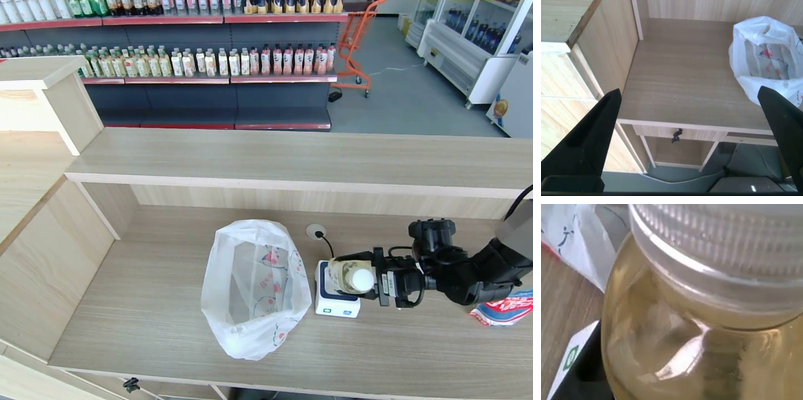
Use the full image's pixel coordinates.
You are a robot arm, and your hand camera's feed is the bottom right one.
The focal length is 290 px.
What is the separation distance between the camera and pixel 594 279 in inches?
8.13

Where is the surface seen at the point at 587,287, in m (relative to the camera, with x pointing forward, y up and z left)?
(0.264, 0.013, 0.076)

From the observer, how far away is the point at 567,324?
0.790 ft

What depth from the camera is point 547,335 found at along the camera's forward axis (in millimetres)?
228

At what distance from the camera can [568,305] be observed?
24.8 centimetres

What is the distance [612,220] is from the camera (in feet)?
1.00

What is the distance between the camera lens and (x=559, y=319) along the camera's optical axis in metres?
0.24

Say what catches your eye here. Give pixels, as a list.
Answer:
- bottle [729, 361]

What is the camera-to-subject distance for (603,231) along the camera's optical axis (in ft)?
0.69

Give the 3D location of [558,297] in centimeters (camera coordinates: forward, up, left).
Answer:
(24.6, 0.4, 9.6)

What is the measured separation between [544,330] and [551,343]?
0.039 ft

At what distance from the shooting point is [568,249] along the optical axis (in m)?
0.21
